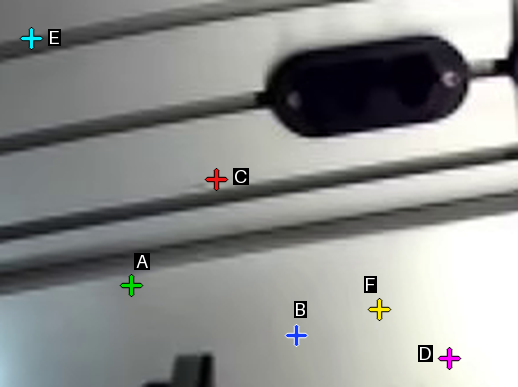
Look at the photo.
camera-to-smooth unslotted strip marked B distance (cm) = 50.6
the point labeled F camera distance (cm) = 50.4
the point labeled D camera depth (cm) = 51.9
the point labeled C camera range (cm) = 48.0
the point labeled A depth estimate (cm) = 48.7
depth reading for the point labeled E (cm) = 44.9
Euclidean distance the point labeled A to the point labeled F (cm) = 14.1
